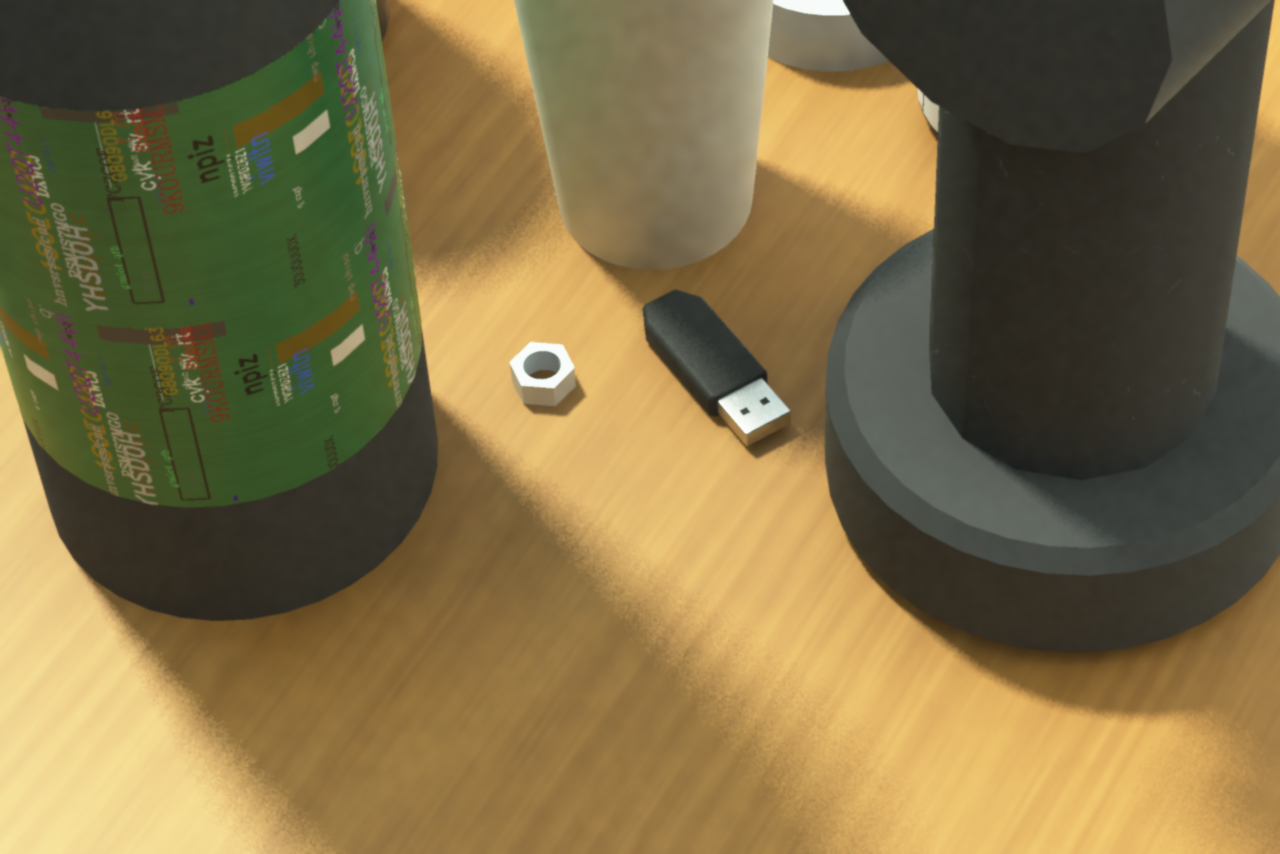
The plug at (713, 365) sits 73 centimeters from the camera.
The estimated depth of the nut at (542, 361) from the camera is 73 centimeters.
In the real scene, the nut at (542, 361) and the plug at (713, 365) are separated by 4 centimeters, point to point.
From the viewpoint of this photo, the spot at pixel (1146, 720) is 67 centimeters away.
From where the picture was taken, the spot at pixel (1058, 32) is about 55 centimeters away.
In camera coordinates, the spot at pixel (750, 0) has a depth of 69 centimeters.
In camera coordinates, the spot at pixel (1267, 170) has a depth of 77 centimeters.
